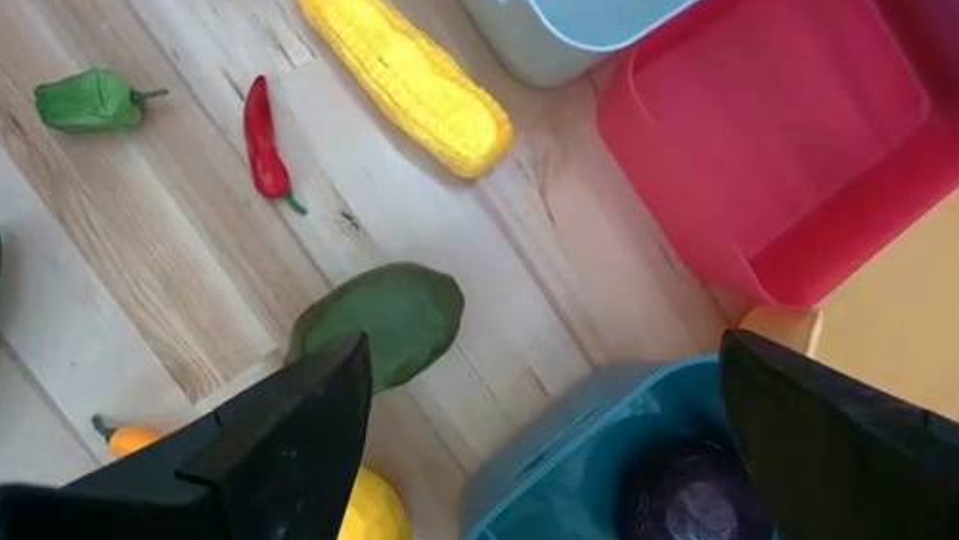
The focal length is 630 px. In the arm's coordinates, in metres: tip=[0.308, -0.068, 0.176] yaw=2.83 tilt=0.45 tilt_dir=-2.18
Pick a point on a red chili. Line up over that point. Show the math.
Red chili: pixel (265, 142)
Spot straight below the gripper: (463, 325)
Offset right in the image: about -0.085 m
Offset up in the image: about 0.077 m
Image right, in the arm's axes = (cos(yaw), sin(yaw)) = (cos(2.83), sin(2.83)) = (-0.952, 0.307)
Image up, in the arm's axes = (-sin(yaw), cos(yaw)) = (-0.307, -0.952)
Move = offset right * image right + offset up * image up = -0.085 * (-0.952, 0.307) + 0.077 * (-0.307, -0.952) = (0.057, -0.099) m
Target = tip + move = (0.308, -0.068) + (0.057, -0.099) = (0.365, -0.167) m
Distance to move = sqrt(0.057^2 + (-0.099)^2) = 0.114 m
Already lined up (within 0.02 m)? 0.114 >= 0.02, so no
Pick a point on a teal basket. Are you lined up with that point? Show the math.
Teal basket: pixel (538, 464)
Spot straight below the gripper: (463, 325)
Offset right in the image: about 0.024 m
Offset up in the image: about -0.050 m
Image right, in the arm's axes = (cos(yaw), sin(yaw)) = (cos(2.83), sin(2.83)) = (-0.952, 0.307)
Image up, in the arm's axes = (-sin(yaw), cos(yaw)) = (-0.307, -0.952)
Move = offset right * image right + offset up * image up = 0.024 * (-0.952, 0.307) + (-0.050) * (-0.307, -0.952) = (-0.007, 0.055) m
Target = tip + move = (0.308, -0.068) + (-0.007, 0.055) = (0.301, -0.013) m
Distance to move = sqrt((-0.007)^2 + 0.055^2) = 0.055 m
Lined up (within 0.02 m)? 0.055 >= 0.02, so no
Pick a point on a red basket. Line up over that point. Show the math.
Red basket: pixel (825, 98)
Spot straight below the gripper: (463, 325)
Offset right in the image: about 0.191 m
Offset up in the image: about 0.115 m
Image right, in the arm's axes = (cos(yaw), sin(yaw)) = (cos(2.83), sin(2.83)) = (-0.952, 0.307)
Image up, in the arm's axes = (-sin(yaw), cos(yaw)) = (-0.307, -0.952)
Move = offset right * image right + offset up * image up = 0.191 * (-0.952, 0.307) + 0.115 * (-0.307, -0.952) = (-0.217, -0.051) m
Target = tip + move = (0.308, -0.068) + (-0.217, -0.051) = (0.091, -0.119) m
Distance to move = sqrt((-0.217)^2 + (-0.051)^2) = 0.223 m
Already lined up (within 0.02 m)? 0.223 >= 0.02, so no
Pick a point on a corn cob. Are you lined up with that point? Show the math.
Corn cob: pixel (401, 64)
Spot straight below the gripper: (463, 325)
Offset right in the image: about -0.028 m
Offset up in the image: about 0.106 m
Image right, in the arm's axes = (cos(yaw), sin(yaw)) = (cos(2.83), sin(2.83)) = (-0.952, 0.307)
Image up, in the arm's axes = (-sin(yaw), cos(yaw)) = (-0.307, -0.952)
Move = offset right * image right + offset up * image up = -0.028 * (-0.952, 0.307) + 0.106 * (-0.307, -0.952) = (-0.006, -0.110) m
Target = tip + move = (0.308, -0.068) + (-0.006, -0.110) = (0.302, -0.178) m
Distance to move = sqrt((-0.006)^2 + (-0.110)^2) = 0.110 m
Lined up (within 0.02 m)? 0.110 >= 0.02, so no
